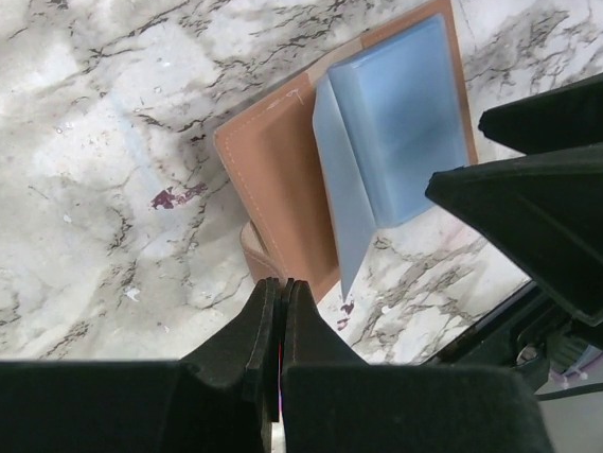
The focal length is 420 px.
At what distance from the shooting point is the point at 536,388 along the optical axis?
43.9 centimetres

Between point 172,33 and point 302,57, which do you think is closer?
point 172,33

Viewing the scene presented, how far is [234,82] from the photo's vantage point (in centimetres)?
18.7

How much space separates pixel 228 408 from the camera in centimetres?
4.5

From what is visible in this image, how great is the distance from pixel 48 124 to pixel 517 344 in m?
0.397

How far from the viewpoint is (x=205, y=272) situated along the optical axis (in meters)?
0.208

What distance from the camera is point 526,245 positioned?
0.160 metres

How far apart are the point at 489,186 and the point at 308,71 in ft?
0.305

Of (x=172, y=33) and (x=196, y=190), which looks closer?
(x=172, y=33)

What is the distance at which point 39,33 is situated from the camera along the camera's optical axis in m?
0.148

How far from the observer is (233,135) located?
0.544 ft

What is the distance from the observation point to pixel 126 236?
0.184m

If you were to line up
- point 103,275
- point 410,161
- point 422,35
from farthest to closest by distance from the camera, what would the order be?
point 410,161, point 422,35, point 103,275

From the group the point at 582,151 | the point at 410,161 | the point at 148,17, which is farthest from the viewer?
the point at 410,161

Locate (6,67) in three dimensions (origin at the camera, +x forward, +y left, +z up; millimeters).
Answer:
(146, 103, 56)

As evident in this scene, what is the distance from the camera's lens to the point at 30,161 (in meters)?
0.158

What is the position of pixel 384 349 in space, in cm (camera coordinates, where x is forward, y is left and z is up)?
(29.6, -6.0, -8.9)

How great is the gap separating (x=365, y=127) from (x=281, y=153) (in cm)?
5.2

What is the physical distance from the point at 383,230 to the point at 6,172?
0.635 ft

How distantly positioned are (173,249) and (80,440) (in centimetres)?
17.3

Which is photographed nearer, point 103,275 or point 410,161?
point 103,275

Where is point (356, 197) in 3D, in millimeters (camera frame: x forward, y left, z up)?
(210, -28, 14)

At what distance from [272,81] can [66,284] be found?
0.129m
